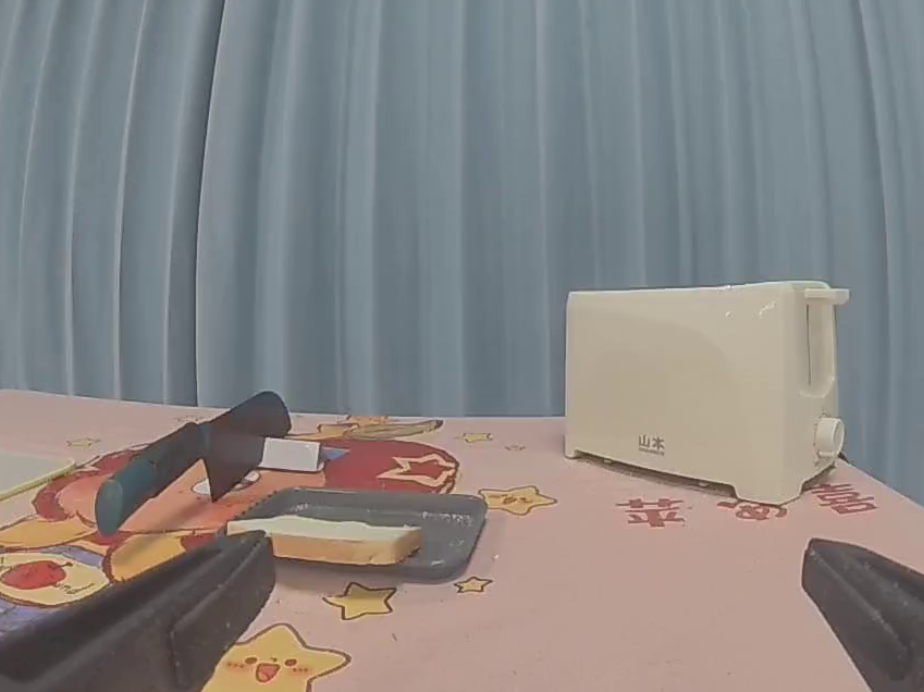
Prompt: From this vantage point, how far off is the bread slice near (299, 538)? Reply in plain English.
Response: The camera is separated from the bread slice near (299, 538) by 10.0 in.

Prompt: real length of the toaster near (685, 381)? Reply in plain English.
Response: In real life, the toaster near (685, 381) is about 9.2 in long.

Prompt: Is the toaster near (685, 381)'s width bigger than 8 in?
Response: No

